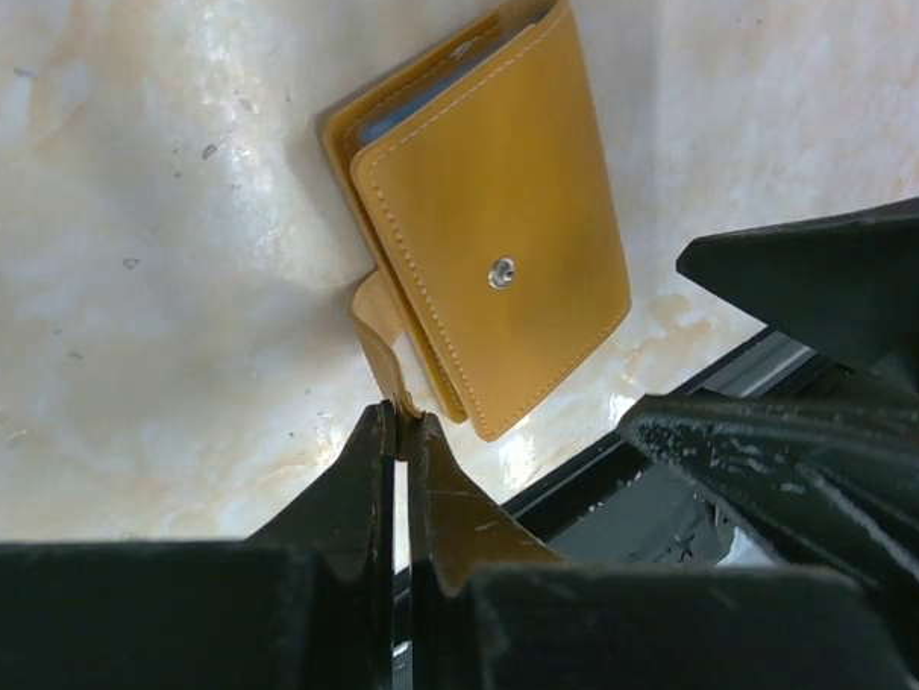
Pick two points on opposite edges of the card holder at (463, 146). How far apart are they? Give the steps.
True span ≈ 10.9 cm
Edge pixels: (441, 45), (514, 423)
Apparent span = √((514 − 441)² + (423 − 45)²) = 385 px
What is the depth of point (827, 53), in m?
0.260
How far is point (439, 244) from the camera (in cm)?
16.2
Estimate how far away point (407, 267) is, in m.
0.159
